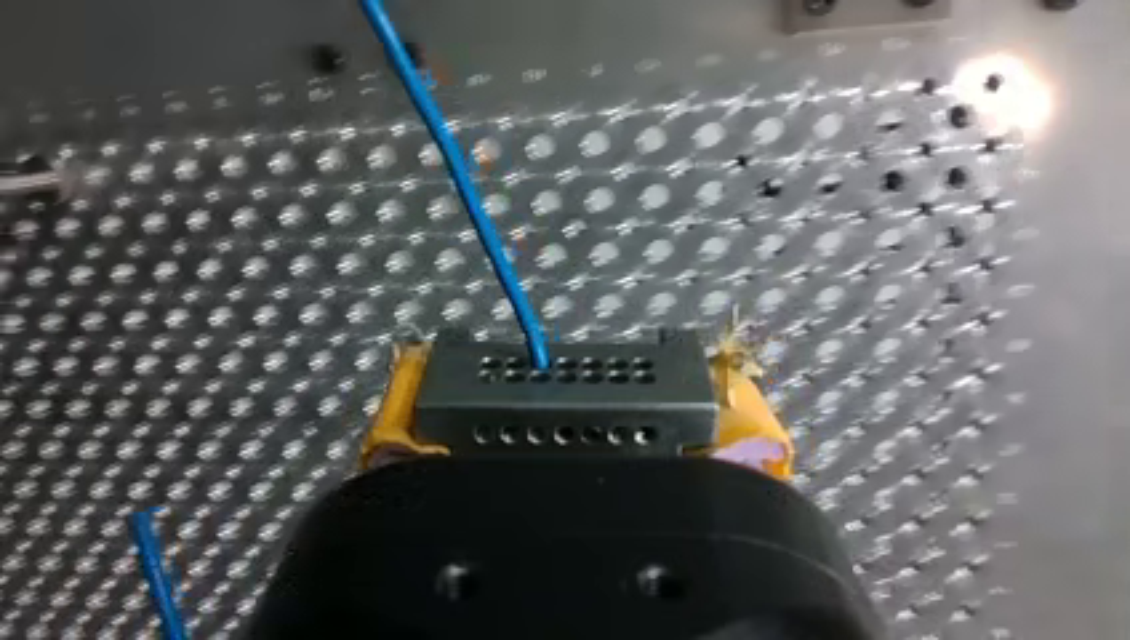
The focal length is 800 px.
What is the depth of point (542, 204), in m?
0.295
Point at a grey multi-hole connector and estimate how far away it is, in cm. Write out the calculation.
Location: (622, 396)
Endpoints: (419, 393), (712, 393)
Span in pixels = 712 - 419 = 293 px
Physical span ≈ 4.5 cm
Depth = focal length · physical span / span in pixels = 800 · 4.5 / 293 = 12.3 cm
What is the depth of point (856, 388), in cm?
29.8
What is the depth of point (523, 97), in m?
0.286
